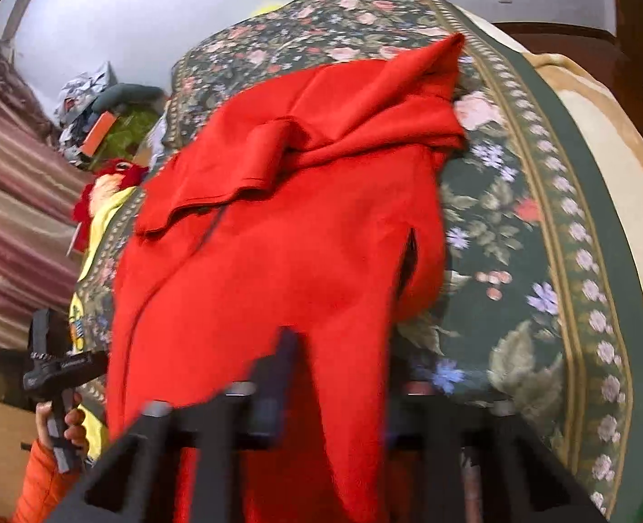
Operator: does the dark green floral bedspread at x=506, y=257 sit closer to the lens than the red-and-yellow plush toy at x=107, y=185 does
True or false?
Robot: True
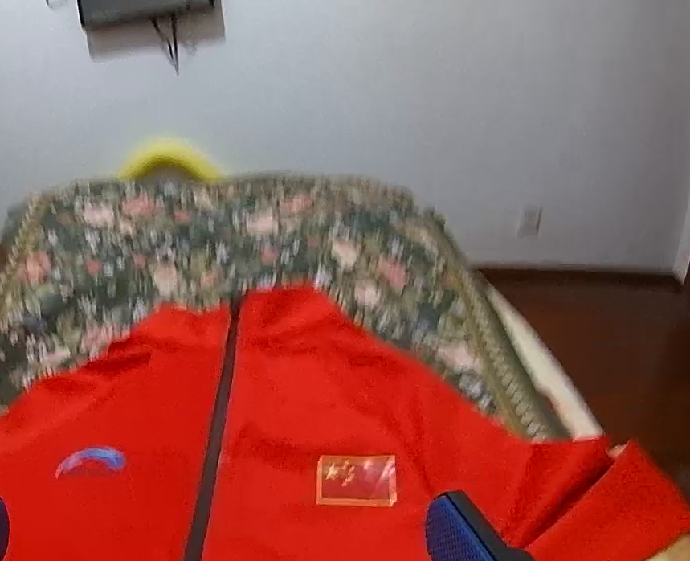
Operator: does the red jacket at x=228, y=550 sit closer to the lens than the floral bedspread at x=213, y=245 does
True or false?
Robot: True
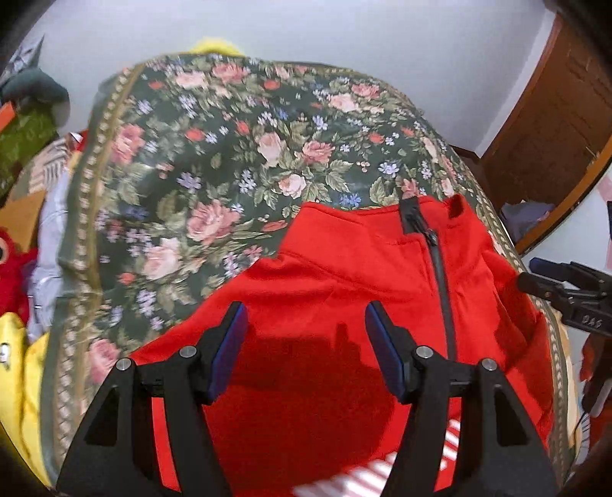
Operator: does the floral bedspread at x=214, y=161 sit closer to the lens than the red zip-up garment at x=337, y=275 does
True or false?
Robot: False
